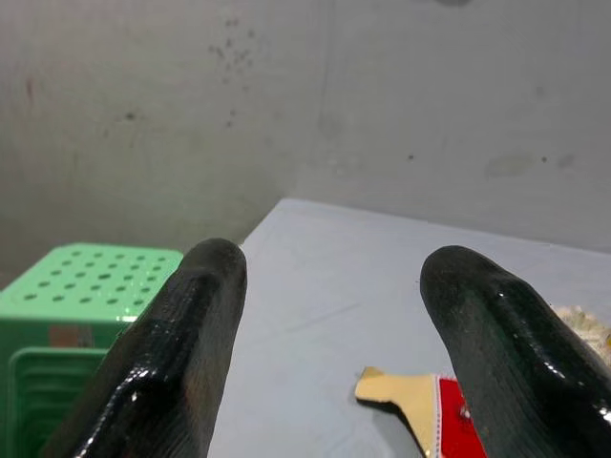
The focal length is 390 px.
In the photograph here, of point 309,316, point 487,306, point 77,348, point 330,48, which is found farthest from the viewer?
point 330,48

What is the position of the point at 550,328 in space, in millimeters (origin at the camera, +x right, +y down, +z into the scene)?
(40, 17, 64)

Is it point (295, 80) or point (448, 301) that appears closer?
point (448, 301)

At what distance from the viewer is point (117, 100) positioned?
82.2cm

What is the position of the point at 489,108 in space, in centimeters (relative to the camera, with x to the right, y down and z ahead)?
(37.8, -25.0, 81.2)

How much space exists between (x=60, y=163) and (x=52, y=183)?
0.187 ft

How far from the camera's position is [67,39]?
802 mm

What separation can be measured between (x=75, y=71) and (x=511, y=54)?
0.91 metres

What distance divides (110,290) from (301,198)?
0.41 meters

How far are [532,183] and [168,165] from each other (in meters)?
0.79

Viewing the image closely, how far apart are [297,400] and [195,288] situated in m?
0.23

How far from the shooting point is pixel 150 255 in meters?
0.78

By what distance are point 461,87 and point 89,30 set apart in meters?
0.78

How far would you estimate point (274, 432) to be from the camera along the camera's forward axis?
241 millimetres

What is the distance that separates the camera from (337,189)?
0.84 meters

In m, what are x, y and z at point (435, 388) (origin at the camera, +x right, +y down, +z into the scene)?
(0.088, 0.113, 0.269)

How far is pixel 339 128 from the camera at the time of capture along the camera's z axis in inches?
32.15

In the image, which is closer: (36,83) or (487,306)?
(487,306)

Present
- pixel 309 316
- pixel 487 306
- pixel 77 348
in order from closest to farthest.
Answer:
1. pixel 487 306
2. pixel 309 316
3. pixel 77 348

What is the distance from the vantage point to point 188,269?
78 millimetres

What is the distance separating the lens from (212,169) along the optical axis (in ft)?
2.76

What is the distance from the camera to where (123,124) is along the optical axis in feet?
2.73
